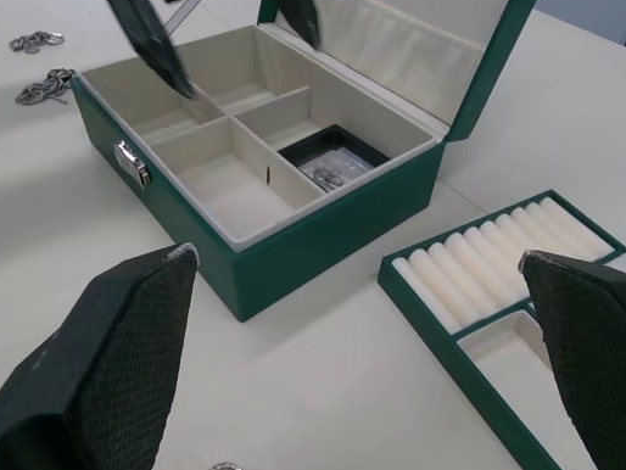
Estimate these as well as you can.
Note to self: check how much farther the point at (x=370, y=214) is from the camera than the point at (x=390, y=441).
2.6 inches.
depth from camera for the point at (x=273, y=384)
10.2 inches.
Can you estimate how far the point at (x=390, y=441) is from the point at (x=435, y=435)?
0.9 inches.
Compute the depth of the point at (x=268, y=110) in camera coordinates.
15.0 inches.
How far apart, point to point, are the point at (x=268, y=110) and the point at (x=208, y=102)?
1.9 inches.
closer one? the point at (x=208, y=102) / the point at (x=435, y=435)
The point at (x=435, y=435).
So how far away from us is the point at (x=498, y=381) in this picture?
10.2 inches.
